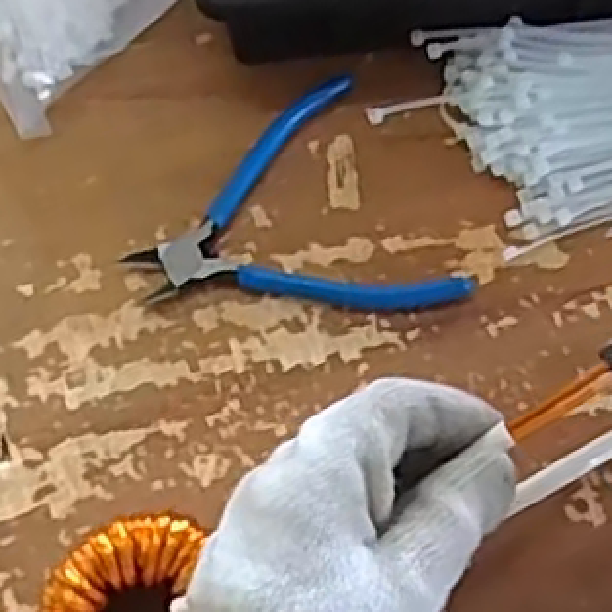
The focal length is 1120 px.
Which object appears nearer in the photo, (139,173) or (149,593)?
(149,593)

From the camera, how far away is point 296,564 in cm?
34.1

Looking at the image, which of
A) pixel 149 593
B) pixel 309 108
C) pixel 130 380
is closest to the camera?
pixel 149 593

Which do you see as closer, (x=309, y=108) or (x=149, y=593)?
(x=149, y=593)

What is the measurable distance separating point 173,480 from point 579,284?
0.20m

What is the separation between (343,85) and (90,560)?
0.27 metres

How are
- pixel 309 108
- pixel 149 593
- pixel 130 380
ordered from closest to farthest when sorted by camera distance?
pixel 149 593 < pixel 130 380 < pixel 309 108

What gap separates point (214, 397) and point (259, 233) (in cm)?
8.3

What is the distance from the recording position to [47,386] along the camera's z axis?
488 millimetres

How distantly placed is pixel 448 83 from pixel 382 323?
0.433 feet

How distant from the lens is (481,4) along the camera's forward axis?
21.22 inches

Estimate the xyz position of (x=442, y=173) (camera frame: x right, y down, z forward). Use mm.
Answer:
(66, -64, 532)

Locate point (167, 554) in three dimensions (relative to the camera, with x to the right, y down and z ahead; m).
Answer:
(-0.049, 0.089, 0.407)

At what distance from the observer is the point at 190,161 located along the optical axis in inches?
21.15

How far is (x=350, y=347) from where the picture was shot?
1.616ft

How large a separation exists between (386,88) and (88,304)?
0.18 metres

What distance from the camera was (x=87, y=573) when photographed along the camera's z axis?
405mm

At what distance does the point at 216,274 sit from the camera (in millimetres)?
504

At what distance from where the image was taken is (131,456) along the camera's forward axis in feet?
1.55

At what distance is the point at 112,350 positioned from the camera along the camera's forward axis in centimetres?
49.5

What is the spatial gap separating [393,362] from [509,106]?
136 millimetres

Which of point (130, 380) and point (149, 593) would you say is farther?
point (130, 380)

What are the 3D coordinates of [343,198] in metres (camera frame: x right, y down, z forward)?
(0.018, -0.051, 0.528)
